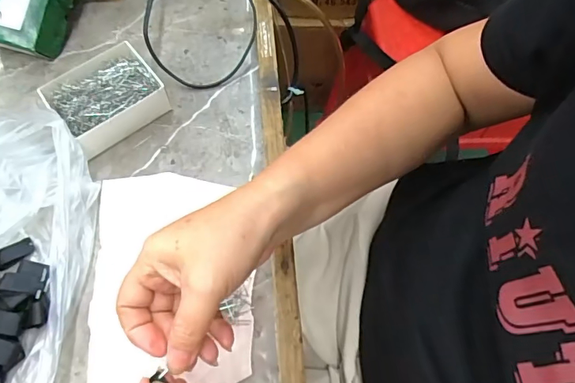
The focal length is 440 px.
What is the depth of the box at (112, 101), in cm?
44.1
